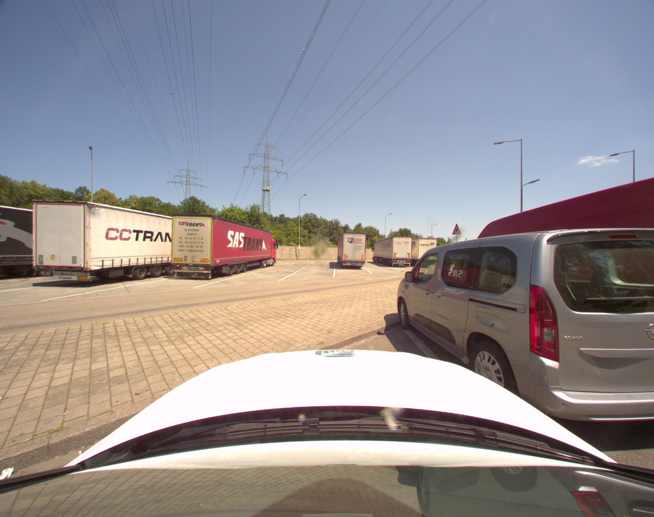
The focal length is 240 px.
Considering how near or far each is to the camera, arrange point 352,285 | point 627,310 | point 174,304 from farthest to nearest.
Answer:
point 352,285
point 174,304
point 627,310

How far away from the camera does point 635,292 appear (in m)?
2.02

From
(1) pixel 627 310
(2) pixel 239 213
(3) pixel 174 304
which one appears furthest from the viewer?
(2) pixel 239 213

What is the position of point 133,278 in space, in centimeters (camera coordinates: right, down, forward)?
(-1155, 121, 1430)

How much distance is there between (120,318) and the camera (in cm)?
535

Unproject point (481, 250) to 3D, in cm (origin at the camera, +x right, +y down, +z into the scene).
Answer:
(169, -8, 277)

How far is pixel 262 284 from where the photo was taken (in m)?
13.9

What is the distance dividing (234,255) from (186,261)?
148 inches

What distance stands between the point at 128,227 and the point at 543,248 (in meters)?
17.5

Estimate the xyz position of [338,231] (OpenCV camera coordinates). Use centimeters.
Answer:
(181, -632, 6091)

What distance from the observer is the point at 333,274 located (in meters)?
20.8

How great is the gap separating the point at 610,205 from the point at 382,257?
125 feet

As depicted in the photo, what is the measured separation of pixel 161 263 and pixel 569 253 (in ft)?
64.1

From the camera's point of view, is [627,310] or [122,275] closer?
[627,310]

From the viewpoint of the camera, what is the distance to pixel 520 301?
2.15m

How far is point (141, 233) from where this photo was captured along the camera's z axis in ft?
47.8

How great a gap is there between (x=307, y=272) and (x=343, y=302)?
15317 millimetres

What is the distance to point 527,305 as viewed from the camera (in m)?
2.06

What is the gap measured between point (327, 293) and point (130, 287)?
1021 cm

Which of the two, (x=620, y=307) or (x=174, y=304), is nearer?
(x=620, y=307)

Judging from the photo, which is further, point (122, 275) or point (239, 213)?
point (239, 213)

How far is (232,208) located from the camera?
43.8m

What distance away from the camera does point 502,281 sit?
2509 millimetres
